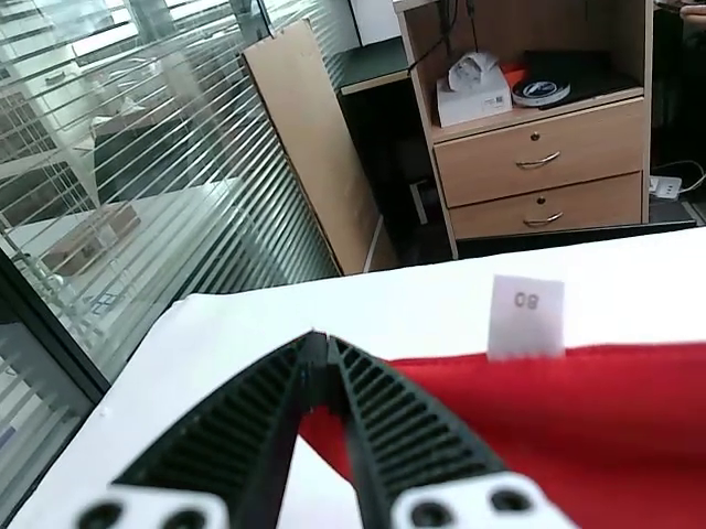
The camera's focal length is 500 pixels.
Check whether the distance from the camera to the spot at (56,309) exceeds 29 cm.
Yes.
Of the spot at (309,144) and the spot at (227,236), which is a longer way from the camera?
The spot at (309,144).
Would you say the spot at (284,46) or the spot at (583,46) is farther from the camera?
The spot at (583,46).
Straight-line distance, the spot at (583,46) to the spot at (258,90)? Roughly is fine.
~98 cm.
